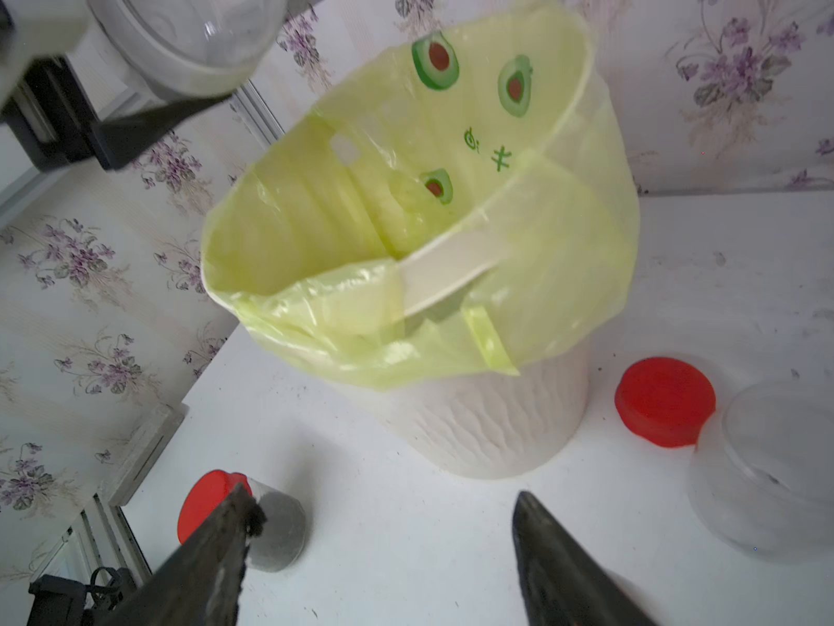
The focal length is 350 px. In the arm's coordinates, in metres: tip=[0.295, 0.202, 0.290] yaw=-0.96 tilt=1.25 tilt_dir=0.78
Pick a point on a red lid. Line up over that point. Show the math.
Red lid: at (663, 400)
Going straight down, the gripper lands at: (544, 610)
Offset right in the picture ≈ 0.139 m
Offset up in the picture ≈ 0.125 m
Picture right, in the arm's axes = (cos(yaw), sin(yaw)) = (cos(-0.96), sin(-0.96)) = (0.574, -0.819)
Picture up, in the arm's axes = (-sin(yaw), cos(yaw)) = (0.819, 0.574)
Move = offset right × picture right + offset up × picture up = 0.139 × (0.574, -0.819) + 0.125 × (0.819, 0.574) = (0.182, -0.042) m
Target = tip + move = (0.295, 0.202) + (0.182, -0.042) = (0.477, 0.160) m
Distance to move = √(0.182² + (-0.042)²) = 0.187 m
Lined up already (within 0.02 m)? 0.187 ≥ 0.02, so no
